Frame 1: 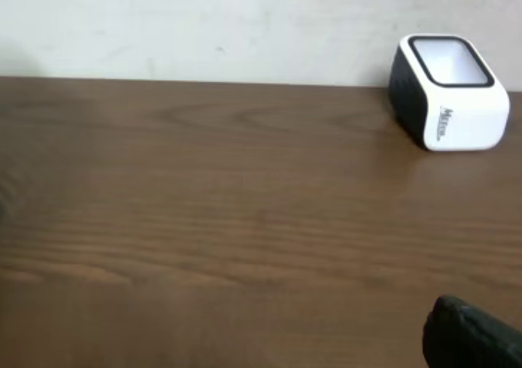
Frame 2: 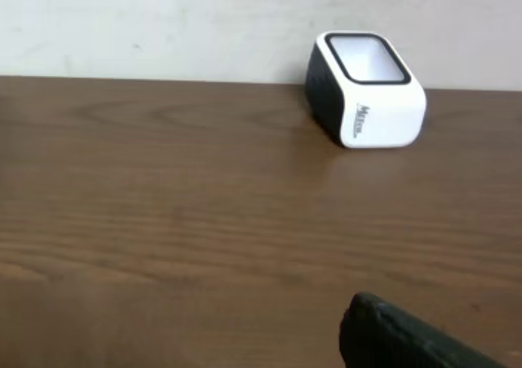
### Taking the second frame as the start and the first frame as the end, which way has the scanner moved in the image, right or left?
right

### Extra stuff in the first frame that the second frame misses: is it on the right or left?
left

